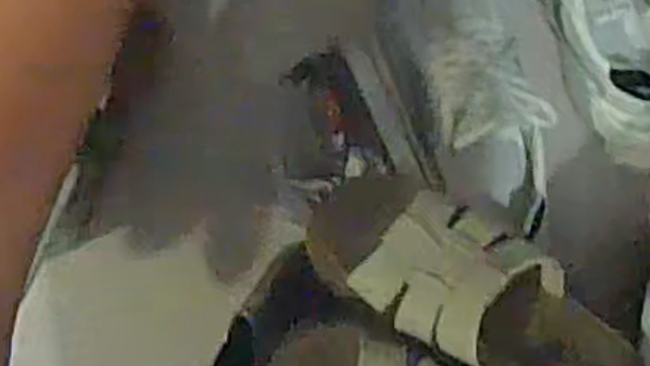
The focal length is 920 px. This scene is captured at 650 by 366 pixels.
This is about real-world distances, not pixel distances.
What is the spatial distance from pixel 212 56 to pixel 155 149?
8.8 cm

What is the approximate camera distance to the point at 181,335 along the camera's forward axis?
764 millimetres

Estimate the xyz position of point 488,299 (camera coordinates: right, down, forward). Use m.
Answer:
(0.098, 0.069, 0.546)

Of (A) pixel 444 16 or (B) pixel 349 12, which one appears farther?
(B) pixel 349 12

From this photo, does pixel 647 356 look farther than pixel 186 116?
No

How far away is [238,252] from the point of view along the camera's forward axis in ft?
2.52

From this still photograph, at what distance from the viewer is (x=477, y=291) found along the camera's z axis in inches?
21.60

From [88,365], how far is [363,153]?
278mm

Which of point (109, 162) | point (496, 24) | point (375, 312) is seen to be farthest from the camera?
point (109, 162)

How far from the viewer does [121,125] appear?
29.30 inches

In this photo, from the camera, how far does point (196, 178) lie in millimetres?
763

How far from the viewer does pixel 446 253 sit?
1.843 feet

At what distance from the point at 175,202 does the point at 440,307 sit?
285mm

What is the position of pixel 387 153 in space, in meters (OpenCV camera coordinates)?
(0.045, -0.021, 0.659)

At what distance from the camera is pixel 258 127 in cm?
77.2

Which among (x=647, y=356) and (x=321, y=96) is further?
(x=321, y=96)

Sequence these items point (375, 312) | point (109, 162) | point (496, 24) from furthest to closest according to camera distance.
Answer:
point (109, 162)
point (496, 24)
point (375, 312)

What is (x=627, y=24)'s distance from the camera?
0.70 metres

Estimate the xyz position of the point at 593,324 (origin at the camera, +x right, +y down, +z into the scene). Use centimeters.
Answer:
(17.8, 9.3, 60.4)

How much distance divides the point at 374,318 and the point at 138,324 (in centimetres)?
25.9

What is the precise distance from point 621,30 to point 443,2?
143 millimetres

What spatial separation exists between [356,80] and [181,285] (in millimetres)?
228

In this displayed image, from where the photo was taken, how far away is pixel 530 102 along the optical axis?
63.5cm
